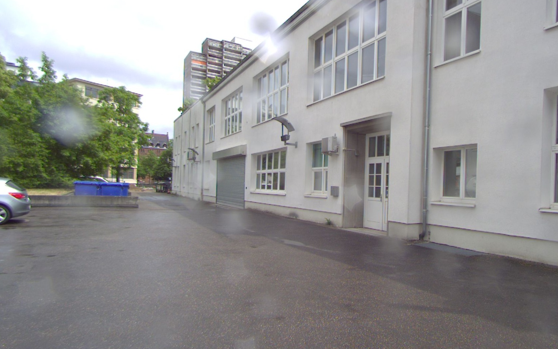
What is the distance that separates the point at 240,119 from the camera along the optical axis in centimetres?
2209

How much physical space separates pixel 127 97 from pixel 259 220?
48.2 metres

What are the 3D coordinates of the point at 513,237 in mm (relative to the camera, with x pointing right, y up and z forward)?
(5106, -1306, 7255)

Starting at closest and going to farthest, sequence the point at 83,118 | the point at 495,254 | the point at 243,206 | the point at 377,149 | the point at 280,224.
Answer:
the point at 495,254
the point at 280,224
the point at 377,149
the point at 243,206
the point at 83,118

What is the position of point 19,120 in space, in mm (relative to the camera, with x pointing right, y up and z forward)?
(-18739, 3765, 27185)

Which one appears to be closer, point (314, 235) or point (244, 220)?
point (314, 235)

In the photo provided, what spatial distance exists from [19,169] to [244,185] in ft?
47.2

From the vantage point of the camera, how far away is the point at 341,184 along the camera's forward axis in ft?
40.2

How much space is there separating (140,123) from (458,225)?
55.8 meters

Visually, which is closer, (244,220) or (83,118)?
(244,220)

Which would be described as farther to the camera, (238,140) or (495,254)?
(238,140)

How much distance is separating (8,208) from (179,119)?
2948 centimetres

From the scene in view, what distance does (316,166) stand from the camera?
1435 cm

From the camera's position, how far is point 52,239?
8580mm

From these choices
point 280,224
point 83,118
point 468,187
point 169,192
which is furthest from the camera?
point 169,192

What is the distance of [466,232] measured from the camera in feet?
27.2

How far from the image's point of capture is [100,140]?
2789 centimetres

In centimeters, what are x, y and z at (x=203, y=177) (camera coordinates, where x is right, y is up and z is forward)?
(-644, -21, 3084)

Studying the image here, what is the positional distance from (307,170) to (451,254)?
291 inches

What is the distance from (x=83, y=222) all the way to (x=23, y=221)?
174 cm

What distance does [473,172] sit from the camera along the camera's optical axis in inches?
320

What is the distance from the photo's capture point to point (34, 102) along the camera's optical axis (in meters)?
23.8

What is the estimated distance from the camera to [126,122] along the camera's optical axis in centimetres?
5389
